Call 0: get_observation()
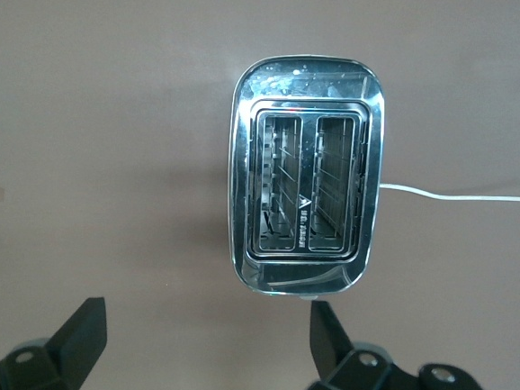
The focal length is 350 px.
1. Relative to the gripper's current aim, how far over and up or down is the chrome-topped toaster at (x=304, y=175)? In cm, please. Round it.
8 to the right / 4 up
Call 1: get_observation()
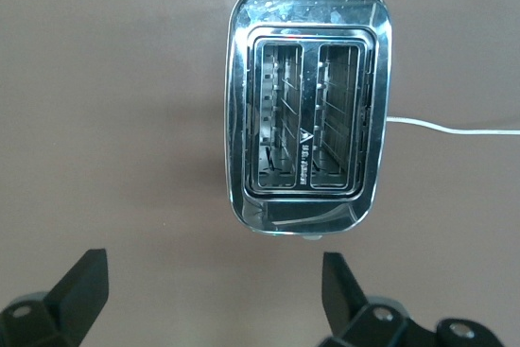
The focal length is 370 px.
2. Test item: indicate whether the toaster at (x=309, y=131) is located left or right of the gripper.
right
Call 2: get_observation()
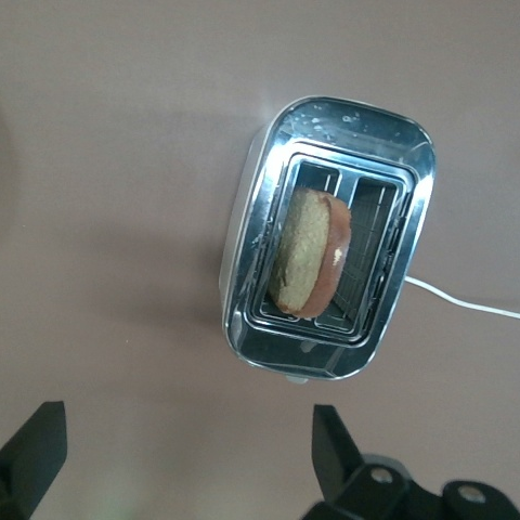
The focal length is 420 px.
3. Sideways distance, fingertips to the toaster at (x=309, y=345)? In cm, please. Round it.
9 to the right
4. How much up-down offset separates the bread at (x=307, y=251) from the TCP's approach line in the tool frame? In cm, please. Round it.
5 up
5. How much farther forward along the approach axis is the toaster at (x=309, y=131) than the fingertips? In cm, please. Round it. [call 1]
19
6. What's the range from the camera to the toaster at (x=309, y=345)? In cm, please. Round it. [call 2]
38
